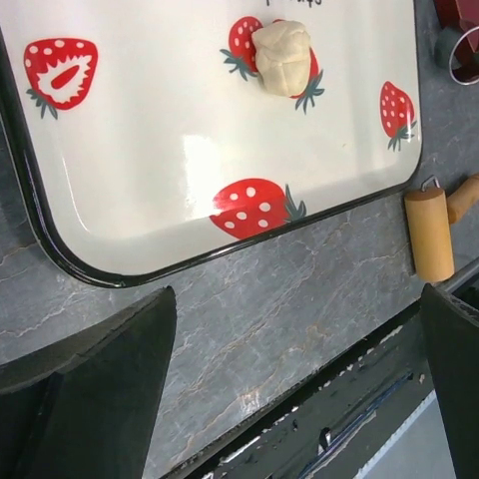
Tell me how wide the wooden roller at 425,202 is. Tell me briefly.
Best guess: 40 millimeters.

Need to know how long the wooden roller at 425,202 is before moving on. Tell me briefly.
Looks like 97 millimeters.

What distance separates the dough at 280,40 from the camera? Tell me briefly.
Roughly 270 millimeters from the viewpoint.

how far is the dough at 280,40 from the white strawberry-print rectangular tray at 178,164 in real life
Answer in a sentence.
It's about 102 millimeters.

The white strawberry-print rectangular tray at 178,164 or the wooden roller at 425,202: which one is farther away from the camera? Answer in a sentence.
The wooden roller is the farther one.

